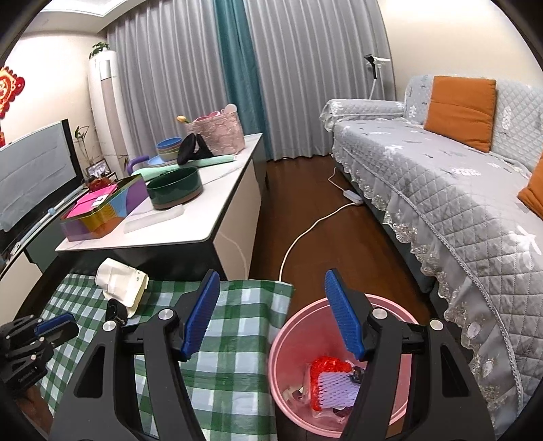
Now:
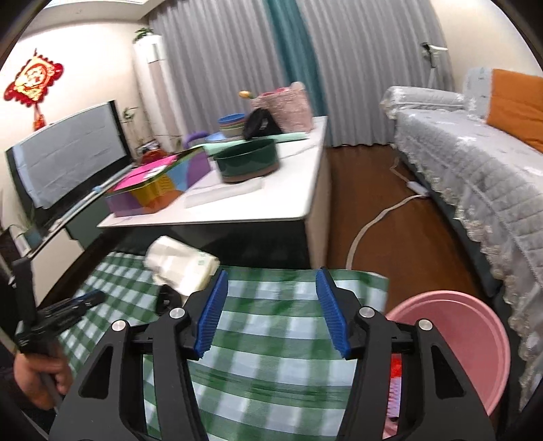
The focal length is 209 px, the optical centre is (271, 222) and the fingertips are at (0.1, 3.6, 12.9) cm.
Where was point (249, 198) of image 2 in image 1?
[172, 223]
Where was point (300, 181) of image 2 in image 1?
[213, 206]
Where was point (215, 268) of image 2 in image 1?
[146, 283]
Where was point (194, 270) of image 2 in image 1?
[134, 285]
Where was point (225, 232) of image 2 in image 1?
[154, 253]
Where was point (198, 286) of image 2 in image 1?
[135, 298]
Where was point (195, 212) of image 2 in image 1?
[131, 236]
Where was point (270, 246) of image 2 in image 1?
[192, 263]
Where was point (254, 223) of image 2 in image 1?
[173, 245]
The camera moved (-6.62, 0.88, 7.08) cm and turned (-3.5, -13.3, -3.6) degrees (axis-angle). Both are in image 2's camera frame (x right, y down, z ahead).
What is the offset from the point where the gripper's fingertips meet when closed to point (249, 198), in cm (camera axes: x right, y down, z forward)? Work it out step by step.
In image 1: (172, 223)
Lens distortion: too large to triangulate
Depth by eye ≈ 34.3 cm
Right of the camera ≈ -3.6 cm
Down from the camera ≈ -4.1 cm
Offset = (right, down, depth) − fingertips = (-3.6, -4.1, 34.3) − (0.1, 3.6, 12.9) = (-3.7, -7.7, 21.4) cm
Between the fingers? no
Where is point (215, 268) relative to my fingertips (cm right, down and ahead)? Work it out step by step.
In image 1: (146, 283)
Lens distortion: too large to triangulate
Depth by eye ≈ 30.2 cm
Right of the camera ≈ -8.5 cm
Down from the camera ≈ 6.9 cm
Offset = (right, down, depth) − fingertips = (-8.5, 6.9, 30.2) − (0.1, 3.6, 12.9) = (-8.6, 3.3, 17.3) cm
Between the fingers? no
